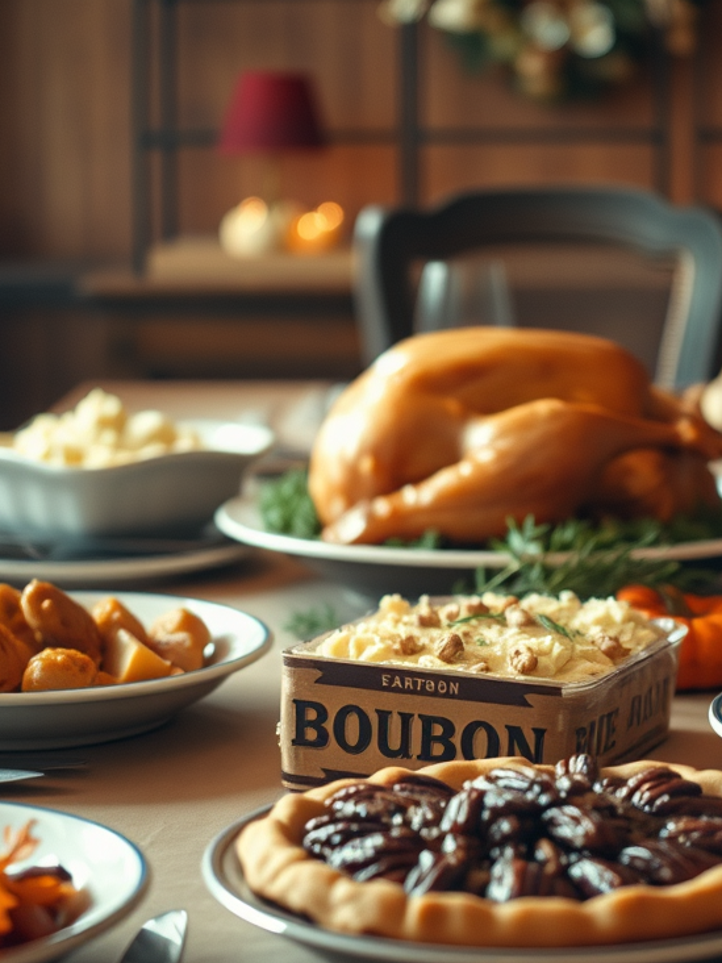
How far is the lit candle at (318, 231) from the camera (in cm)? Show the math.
Edge pixels: (286, 246), (344, 214)
Real size ≈ 19.4 cm
Apparent size = sqrt((344 - 286)^2 + (246 - 214)^2) = 66 px
Focal length ≈ 1610 px
Distance from the camera = focal length * real size / apparent size = 1610 * 19.4 / 66 = 473.2 cm
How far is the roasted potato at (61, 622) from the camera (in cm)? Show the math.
Edge pixels: (21, 593), (102, 657)
Real size ≈ 6.1 cm
Apparent size = sqrt((102 - 21)^2 + (657 - 593)^2) = 103 px
Distance from the camera = focal length * real size / apparent size = 1610 * 6.1 / 103 = 95.3 cm
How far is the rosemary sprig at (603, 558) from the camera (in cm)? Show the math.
Edge pixels: (475, 570), (703, 577)
Real size ≈ 16.3 cm
Apparent size = sqrt((703 - 475)^2 + (577 - 570)^2) = 228 px
Distance from the camera = focal length * real size / apparent size = 1610 * 16.3 / 228 = 115.1 cm
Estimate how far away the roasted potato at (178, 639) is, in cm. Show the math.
Edge pixels: (152, 623), (203, 663)
Real size ≈ 4.1 cm
Apparent size = sqrt((203 - 152)^2 + (663 - 623)^2) = 65 px
Distance from the camera = focal length * real size / apparent size = 1610 * 4.1 / 65 = 101.6 cm
